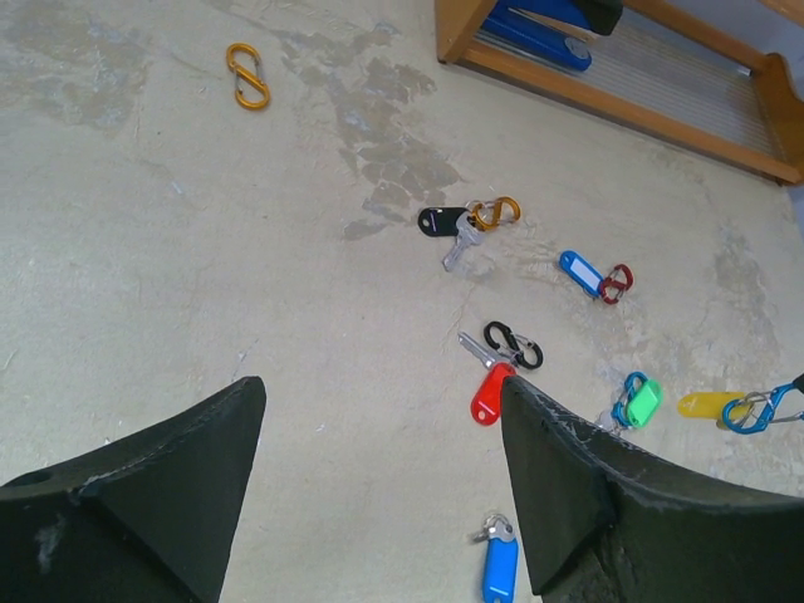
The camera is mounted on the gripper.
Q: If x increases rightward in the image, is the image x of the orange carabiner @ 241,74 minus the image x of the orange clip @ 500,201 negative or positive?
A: Negative
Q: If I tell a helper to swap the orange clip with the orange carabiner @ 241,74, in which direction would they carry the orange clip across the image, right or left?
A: Left
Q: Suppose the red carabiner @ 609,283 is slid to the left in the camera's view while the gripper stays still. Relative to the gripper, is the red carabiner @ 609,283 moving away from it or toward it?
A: Toward it
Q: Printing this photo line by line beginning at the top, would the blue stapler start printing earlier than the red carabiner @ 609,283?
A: Yes
